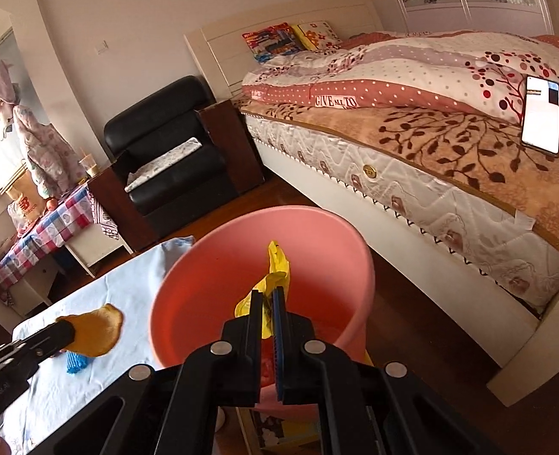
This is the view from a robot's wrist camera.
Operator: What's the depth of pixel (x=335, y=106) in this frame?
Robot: I'd say 25.0 inches.
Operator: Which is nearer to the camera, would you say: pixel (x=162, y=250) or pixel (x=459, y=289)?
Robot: Pixel (x=162, y=250), by the look of it.
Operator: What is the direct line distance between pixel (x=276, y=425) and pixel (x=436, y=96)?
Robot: Straight line: 24.1 inches.
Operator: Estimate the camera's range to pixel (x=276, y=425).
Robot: About 12.3 inches.
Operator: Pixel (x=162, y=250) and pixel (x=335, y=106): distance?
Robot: Estimated: 21.6 inches.
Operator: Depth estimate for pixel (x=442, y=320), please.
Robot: Roughly 21.9 inches.
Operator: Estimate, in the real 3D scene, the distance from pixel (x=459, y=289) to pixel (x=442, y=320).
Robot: Roughly 6.7 inches.
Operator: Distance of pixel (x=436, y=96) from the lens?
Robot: Close to 14.9 inches.
